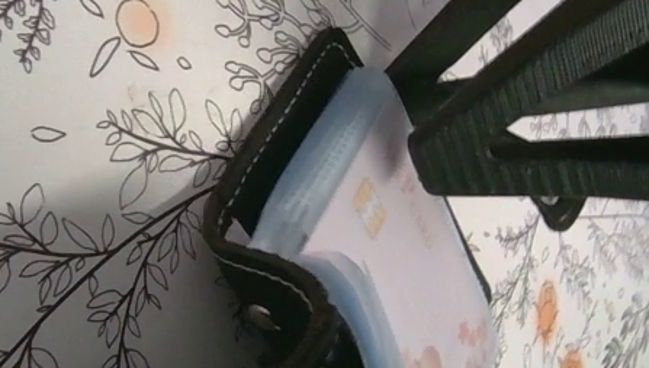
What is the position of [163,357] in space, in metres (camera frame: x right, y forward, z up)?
(-0.030, 0.111, -0.032)

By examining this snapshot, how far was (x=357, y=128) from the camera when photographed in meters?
0.142

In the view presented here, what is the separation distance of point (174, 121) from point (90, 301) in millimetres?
37

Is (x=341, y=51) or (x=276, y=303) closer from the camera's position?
(x=276, y=303)

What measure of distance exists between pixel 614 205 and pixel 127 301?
0.877ft

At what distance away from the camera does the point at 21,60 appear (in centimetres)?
9.4

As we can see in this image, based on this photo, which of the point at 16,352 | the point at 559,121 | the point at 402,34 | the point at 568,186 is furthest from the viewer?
the point at 559,121

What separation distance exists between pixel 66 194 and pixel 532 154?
0.306ft

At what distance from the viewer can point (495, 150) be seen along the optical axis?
0.452 feet

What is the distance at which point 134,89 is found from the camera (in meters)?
0.110

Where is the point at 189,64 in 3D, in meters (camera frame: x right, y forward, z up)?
(-0.026, 0.120, 0.023)

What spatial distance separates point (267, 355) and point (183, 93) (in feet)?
0.184

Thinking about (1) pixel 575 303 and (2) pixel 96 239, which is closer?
(2) pixel 96 239

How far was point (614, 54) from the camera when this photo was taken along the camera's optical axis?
119 millimetres

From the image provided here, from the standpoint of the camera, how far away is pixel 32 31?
9.6cm

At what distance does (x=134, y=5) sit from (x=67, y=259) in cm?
4.7

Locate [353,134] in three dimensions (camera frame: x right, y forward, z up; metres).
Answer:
(0.006, 0.140, 0.011)

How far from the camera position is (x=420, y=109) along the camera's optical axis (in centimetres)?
16.9

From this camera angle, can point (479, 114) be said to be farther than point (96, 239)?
Yes

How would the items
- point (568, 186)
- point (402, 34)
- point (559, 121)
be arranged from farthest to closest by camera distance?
point (559, 121) > point (402, 34) > point (568, 186)

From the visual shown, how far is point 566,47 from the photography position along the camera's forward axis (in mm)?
120

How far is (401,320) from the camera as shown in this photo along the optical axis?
14.6cm

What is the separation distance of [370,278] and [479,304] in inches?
2.59
